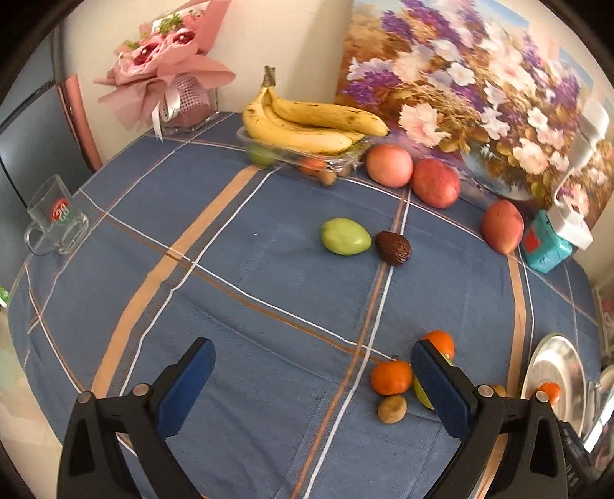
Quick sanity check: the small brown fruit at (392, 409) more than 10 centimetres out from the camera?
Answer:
yes
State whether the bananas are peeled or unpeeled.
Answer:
Unpeeled
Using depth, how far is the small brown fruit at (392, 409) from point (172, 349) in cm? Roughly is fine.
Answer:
Around 20 centimetres, point to point.
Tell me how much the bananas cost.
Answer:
I can't tell the price of the bananas from a photo.
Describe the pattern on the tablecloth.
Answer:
Crossing stripes, like a plaid
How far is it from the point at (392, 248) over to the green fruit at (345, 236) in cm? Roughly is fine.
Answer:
Approximately 5 centimetres.
